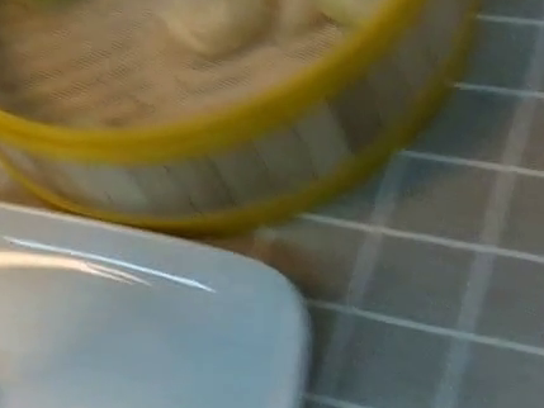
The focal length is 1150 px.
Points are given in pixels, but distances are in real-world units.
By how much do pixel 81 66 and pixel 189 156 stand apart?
112 millimetres

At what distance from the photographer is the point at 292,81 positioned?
440mm

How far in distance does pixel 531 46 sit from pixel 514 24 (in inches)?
0.62

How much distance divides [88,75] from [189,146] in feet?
0.355

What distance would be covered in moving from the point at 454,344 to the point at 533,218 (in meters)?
0.063

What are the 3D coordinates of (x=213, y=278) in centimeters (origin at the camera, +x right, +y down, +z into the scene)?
(-2.4, 3.0, 46.8)

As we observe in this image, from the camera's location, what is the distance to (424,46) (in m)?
0.474

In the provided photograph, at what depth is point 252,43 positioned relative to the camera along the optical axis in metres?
0.513

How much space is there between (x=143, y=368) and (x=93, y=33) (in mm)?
169

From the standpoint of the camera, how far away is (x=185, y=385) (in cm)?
45.9

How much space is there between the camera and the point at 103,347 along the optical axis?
480 millimetres

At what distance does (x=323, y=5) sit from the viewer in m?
0.498

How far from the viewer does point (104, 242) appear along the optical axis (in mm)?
496

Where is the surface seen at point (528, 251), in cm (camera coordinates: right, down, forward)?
(10.2, 1.9, 45.4)

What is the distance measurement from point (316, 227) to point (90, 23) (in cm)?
15.4

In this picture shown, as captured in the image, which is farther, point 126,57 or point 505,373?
point 126,57

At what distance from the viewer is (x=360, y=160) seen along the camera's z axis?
48.5 centimetres

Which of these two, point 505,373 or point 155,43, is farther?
point 155,43

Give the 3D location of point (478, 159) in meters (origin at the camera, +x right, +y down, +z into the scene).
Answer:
(0.087, -0.019, 0.485)

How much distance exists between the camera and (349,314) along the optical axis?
0.462 metres
